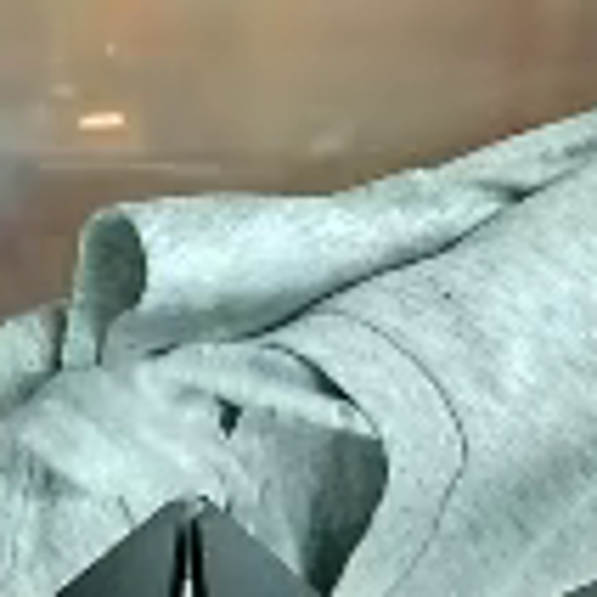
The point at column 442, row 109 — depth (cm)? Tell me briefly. Depth: 35.6 centimeters.
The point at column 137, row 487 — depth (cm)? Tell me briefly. Depth: 25.5 centimeters.
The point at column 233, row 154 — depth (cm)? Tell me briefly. Depth: 34.2 centimeters.
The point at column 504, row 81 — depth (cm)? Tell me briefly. Depth: 36.0 centimeters.
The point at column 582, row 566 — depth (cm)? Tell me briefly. Depth: 32.3 centimeters.
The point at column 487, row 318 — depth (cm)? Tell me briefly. Depth: 27.9 centimeters.
